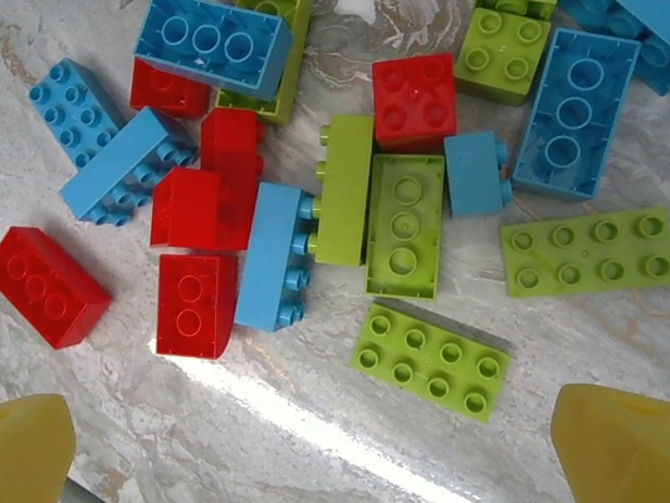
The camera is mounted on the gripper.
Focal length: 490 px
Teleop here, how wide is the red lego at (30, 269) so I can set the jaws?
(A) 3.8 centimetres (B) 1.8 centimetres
A
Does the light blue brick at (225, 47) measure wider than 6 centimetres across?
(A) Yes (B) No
B
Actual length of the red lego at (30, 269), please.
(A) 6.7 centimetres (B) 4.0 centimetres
A
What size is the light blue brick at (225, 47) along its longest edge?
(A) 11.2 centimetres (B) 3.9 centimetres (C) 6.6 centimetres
C
